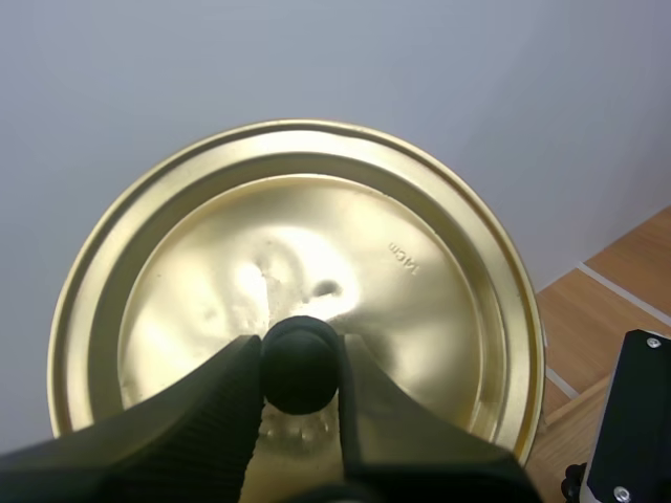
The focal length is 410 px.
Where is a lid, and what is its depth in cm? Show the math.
Location: (276, 220)
Endpoints: (71, 270), (533, 297)
Span in the image = sqrt((533 - 71)**2 + (297 - 270)**2) = 463 px
Actual span ~ 15.8 cm
Distance from the camera = focal length * actual span / span in the image = 410 * 15.8 / 463 = 14.0 cm
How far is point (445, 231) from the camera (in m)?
0.146
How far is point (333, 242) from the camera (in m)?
0.147
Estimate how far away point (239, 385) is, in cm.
10.0
